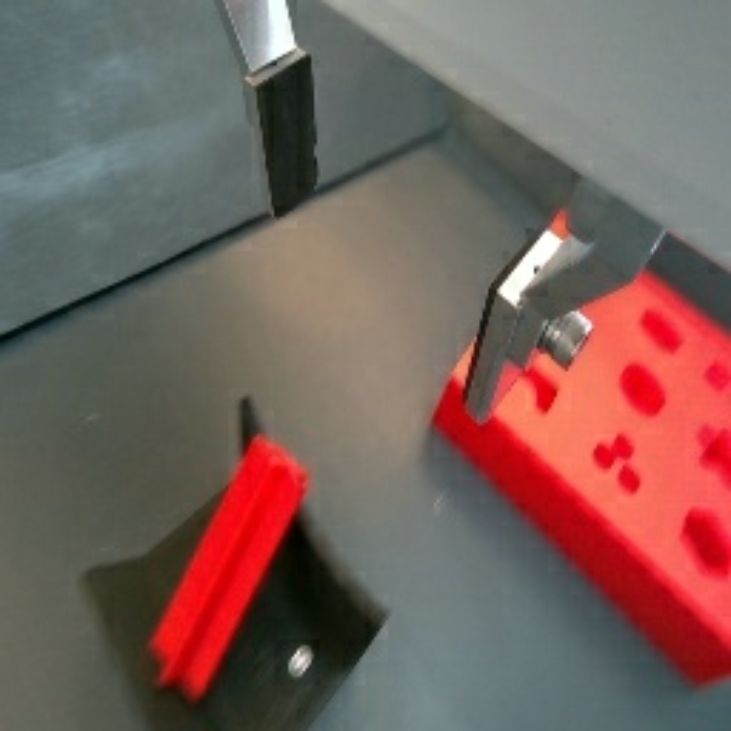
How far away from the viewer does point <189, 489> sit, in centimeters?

30.2cm

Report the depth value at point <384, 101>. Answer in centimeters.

51.7cm

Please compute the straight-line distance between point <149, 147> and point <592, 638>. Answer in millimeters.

444mm

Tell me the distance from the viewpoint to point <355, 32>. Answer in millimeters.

488mm

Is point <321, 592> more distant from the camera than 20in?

No

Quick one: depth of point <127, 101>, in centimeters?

36.0cm

